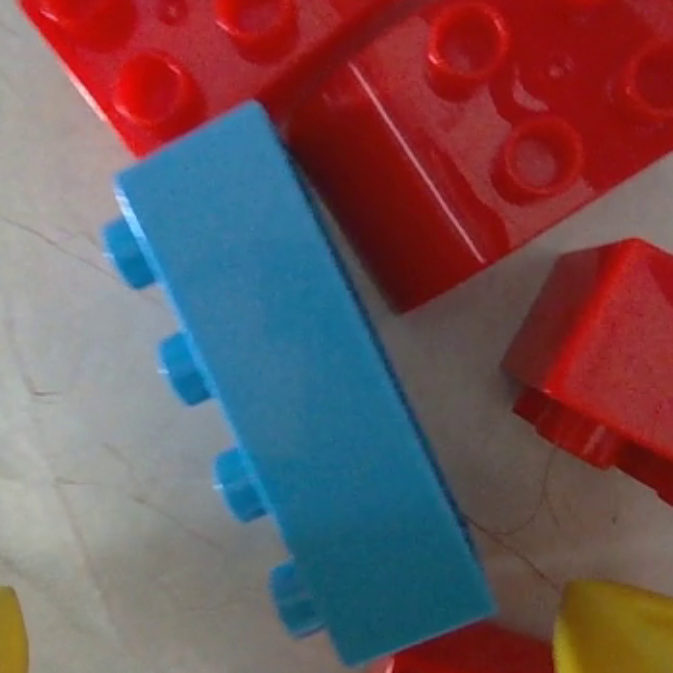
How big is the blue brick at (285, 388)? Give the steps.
True size ~ 6.2 cm
Edge pixels: (173, 145), (405, 646)
Size in the image = sqrt((405 - 173)**2 + (646 - 145)**2) = 552 px
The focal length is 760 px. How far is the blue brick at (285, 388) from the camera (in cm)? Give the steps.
Depth = focal length * true size / size in the image = 760 * 6.2 / 552 = 8.5 cm
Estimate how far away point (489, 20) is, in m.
0.09
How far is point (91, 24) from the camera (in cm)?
9.4
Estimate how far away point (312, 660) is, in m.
0.12
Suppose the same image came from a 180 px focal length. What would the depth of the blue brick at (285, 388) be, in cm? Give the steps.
Depth = focal length * true size / size in the image = 180 * 6.2 / 552 = 2.0 cm
